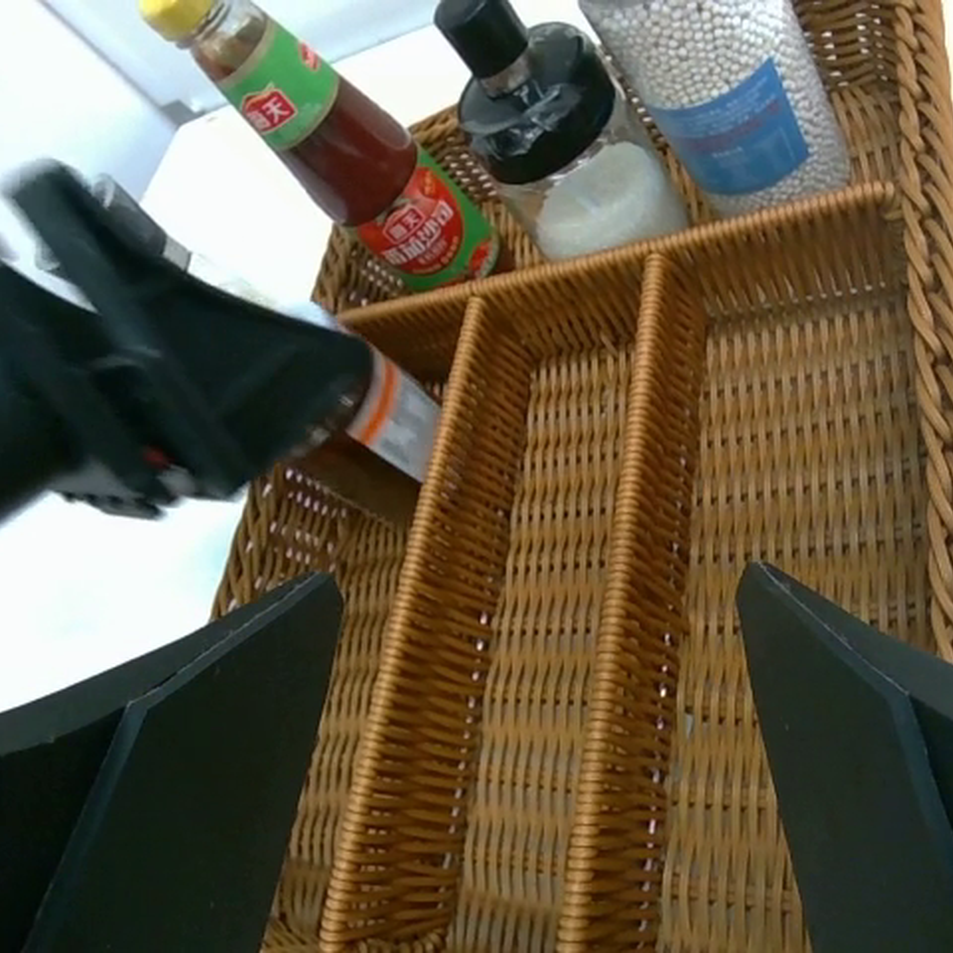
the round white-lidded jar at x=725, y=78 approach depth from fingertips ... 18.2 cm
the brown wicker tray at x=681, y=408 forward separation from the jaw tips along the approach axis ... 13.0 cm
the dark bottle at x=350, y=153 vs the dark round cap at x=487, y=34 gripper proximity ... the dark round cap
